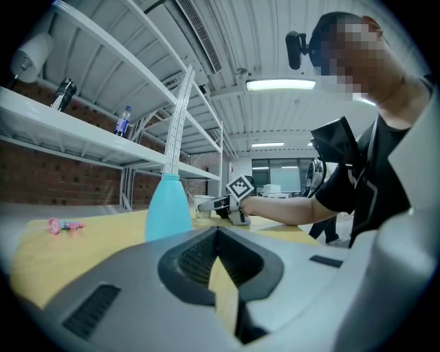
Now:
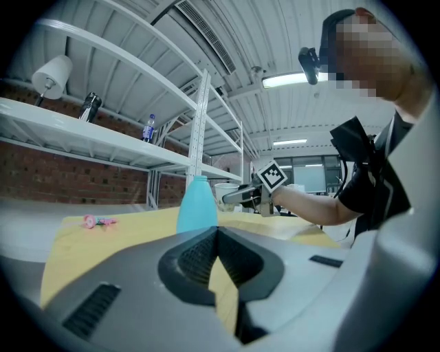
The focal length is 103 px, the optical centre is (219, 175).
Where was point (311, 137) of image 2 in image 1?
[288, 141]
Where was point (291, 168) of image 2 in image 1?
[268, 169]
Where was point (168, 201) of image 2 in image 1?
[143, 202]
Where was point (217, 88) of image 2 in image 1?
[200, 86]
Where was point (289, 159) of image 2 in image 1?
[266, 160]
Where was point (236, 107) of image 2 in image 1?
[217, 107]
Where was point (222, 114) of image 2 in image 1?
[203, 112]
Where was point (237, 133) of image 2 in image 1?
[217, 133]
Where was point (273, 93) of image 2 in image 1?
[256, 97]
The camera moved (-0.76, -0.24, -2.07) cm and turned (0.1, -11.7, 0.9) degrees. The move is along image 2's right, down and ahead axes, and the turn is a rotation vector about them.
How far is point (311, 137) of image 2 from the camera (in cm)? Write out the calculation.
Same point in image 1: (288, 141)
Lens distortion: too large to triangulate
Depth by eye ≈ 322.9 cm
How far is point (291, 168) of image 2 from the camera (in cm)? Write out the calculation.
Same point in image 1: (268, 169)
Lens distortion: too large to triangulate
Depth by eye ≈ 451.8 cm
